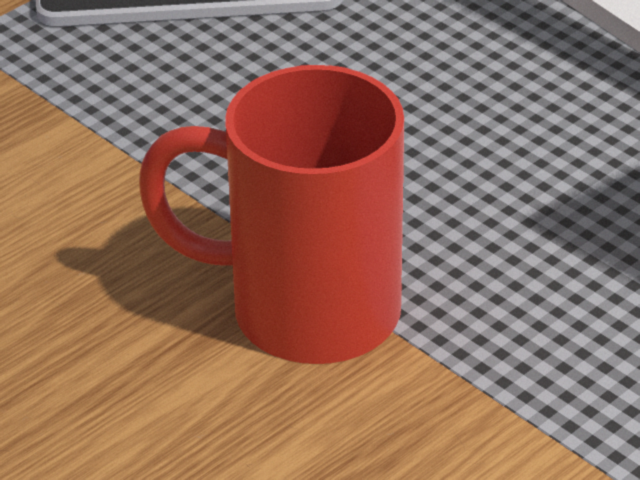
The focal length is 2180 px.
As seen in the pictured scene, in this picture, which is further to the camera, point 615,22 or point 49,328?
point 615,22

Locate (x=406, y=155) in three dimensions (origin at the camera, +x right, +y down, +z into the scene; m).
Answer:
(0.037, -0.036, 0.939)

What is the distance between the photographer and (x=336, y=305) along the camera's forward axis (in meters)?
0.82

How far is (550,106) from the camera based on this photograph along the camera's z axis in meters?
0.96

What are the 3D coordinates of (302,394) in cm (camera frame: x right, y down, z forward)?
(-0.7, 5.9, 82.9)

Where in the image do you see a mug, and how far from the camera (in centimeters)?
(301, 220), 79.5 centimeters

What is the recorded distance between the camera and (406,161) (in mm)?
936

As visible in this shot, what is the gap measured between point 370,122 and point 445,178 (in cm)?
10.1

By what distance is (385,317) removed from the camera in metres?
0.84

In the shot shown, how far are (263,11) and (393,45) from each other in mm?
65

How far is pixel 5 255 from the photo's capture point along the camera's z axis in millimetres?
893

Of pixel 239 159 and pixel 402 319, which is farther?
pixel 402 319

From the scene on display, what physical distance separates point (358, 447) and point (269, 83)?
0.14 metres

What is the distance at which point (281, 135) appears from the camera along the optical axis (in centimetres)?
84.5

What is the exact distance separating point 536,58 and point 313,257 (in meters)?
0.23

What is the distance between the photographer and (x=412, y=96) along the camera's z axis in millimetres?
971

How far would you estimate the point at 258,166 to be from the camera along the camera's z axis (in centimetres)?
78.7
